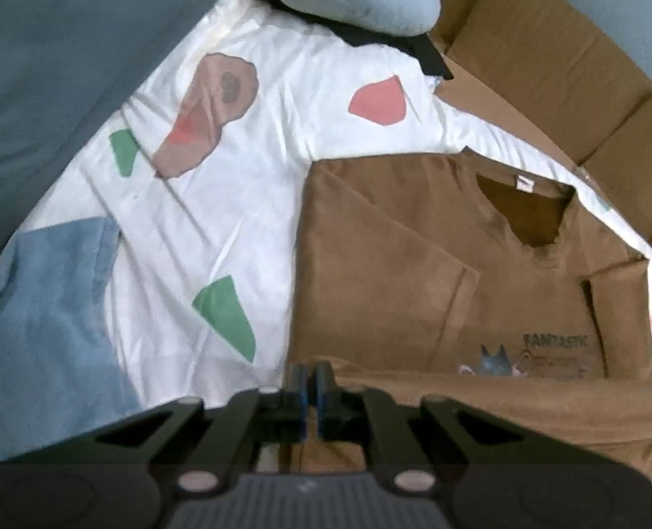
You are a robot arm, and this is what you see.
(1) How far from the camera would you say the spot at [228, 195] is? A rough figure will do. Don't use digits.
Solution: three hundred twenty millimetres
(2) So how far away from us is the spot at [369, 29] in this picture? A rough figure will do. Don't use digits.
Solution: three hundred forty-eight millimetres
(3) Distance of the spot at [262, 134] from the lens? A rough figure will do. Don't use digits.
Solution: three hundred thirty-four millimetres
